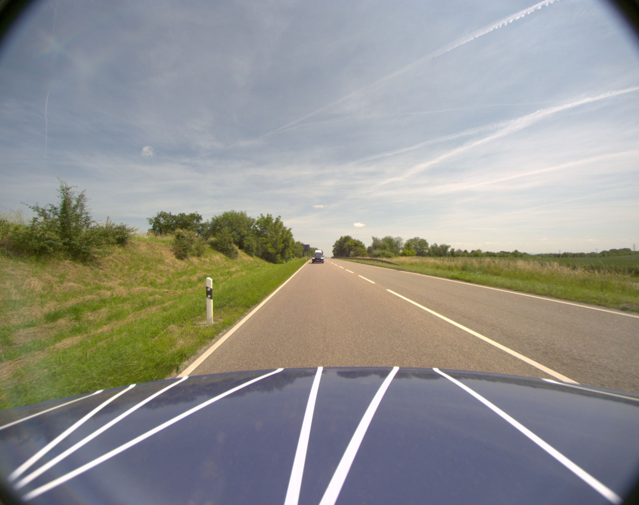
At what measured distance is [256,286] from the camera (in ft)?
34.3

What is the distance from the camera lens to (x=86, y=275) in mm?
7763

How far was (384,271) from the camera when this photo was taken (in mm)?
18309

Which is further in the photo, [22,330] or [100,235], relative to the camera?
[100,235]

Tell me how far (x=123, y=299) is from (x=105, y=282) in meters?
1.27

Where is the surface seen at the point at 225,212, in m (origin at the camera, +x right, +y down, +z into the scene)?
(-15.35, -6.80, 36.31)

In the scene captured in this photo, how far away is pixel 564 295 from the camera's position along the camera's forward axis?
264 inches

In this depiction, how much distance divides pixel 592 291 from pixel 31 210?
18.8m

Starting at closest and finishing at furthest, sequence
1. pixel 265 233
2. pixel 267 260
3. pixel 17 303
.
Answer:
pixel 17 303, pixel 267 260, pixel 265 233

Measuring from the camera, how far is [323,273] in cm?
1753

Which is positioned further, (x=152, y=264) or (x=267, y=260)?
(x=267, y=260)

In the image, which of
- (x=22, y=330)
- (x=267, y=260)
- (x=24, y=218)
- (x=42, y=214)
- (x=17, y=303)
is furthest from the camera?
(x=267, y=260)

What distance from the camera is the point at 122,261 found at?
9863mm

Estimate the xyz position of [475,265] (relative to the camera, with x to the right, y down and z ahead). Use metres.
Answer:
(9.86, 0.69, 14.27)

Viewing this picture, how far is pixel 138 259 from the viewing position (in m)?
10.9

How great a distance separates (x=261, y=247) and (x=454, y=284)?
26.6 m

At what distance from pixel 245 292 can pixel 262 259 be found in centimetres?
2395

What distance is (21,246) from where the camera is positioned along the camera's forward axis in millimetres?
6605

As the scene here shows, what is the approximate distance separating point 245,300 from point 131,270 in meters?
6.28

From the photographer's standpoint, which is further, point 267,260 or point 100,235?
point 267,260

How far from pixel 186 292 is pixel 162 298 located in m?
1.57

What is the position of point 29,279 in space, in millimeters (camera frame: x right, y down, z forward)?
(-8063, 692, 6219)

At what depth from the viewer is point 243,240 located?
33549mm
